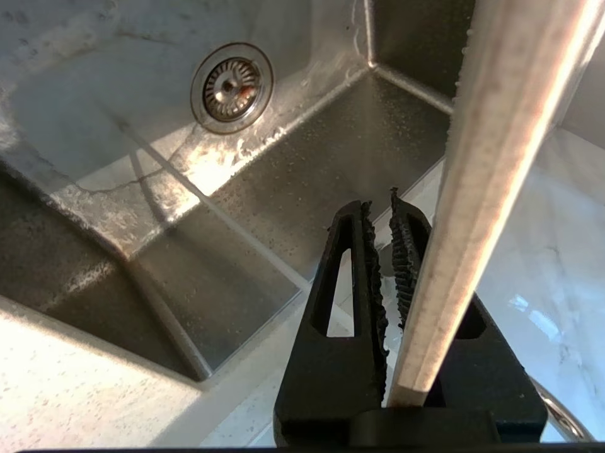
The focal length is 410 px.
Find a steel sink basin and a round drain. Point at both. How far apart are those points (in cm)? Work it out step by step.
Steel sink basin: pixel (160, 258), depth ≈ 52.0 cm
Round drain: pixel (232, 82), depth ≈ 49.1 cm
Difference across the image ≈ 23.9 cm
Depth difference = 52.0 - 49.1 = 2.9 cm
Straight-line distance = √(difference across the image² + depth difference²) = √(23.9² + 2.9²) = 24.1 cm
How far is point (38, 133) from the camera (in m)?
0.37
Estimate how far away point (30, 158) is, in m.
0.38
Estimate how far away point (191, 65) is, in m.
0.44
